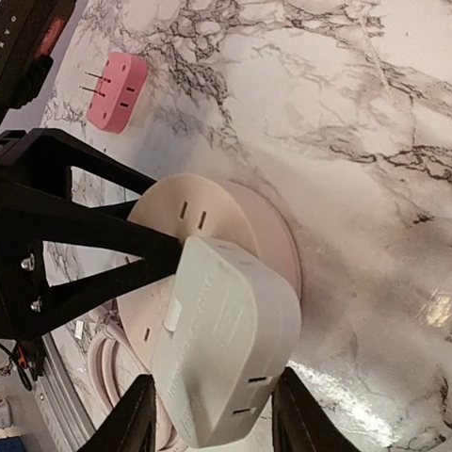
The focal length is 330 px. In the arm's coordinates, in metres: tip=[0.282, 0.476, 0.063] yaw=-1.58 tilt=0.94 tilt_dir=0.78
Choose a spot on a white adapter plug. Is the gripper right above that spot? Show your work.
White adapter plug: pixel (227, 341)
Spot straight below the gripper: (209, 388)
Offset right in the image ≈ 0.013 m
Offset up in the image ≈ 0.018 m
Image right, in the arm's axes = (cos(yaw), sin(yaw)) = (cos(-1.58), sin(-1.58)) = (-0.009, -1.000)
Image up, in the arm's axes = (-sin(yaw), cos(yaw)) = (1.000, -0.009)
Move = offset right × image right + offset up × image up = 0.013 × (-0.009, -1.000) + 0.018 × (1.000, -0.009) = (0.018, -0.013) m
Goal = tip + move = (0.282, 0.476) + (0.018, -0.013) = (0.300, 0.463) m
Distance to move = √(0.018² + (-0.013)²) = 0.022 m
Lined up (within 0.02 m)? 0.022 ≥ 0.02, so no
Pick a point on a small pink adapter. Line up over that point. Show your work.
Small pink adapter: pixel (118, 88)
Spot straight below the gripper: (209, 388)
Offset right in the image ≈ -0.121 m
Offset up in the image ≈ 0.173 m
Image right, in the arm's axes = (cos(yaw), sin(yaw)) = (cos(-1.58), sin(-1.58)) = (-0.009, -1.000)
Image up, in the arm's axes = (-sin(yaw), cos(yaw)) = (1.000, -0.009)
Move = offset right × image right + offset up × image up = -0.121 × (-0.009, -1.000) + 0.173 × (1.000, -0.009) = (0.174, 0.119) m
Goal = tip + move = (0.282, 0.476) + (0.174, 0.119) = (0.456, 0.595) m
Distance to move = √(0.174² + 0.119²) = 0.211 m
Already lined up (within 0.02 m)? 0.211 ≥ 0.02, so no
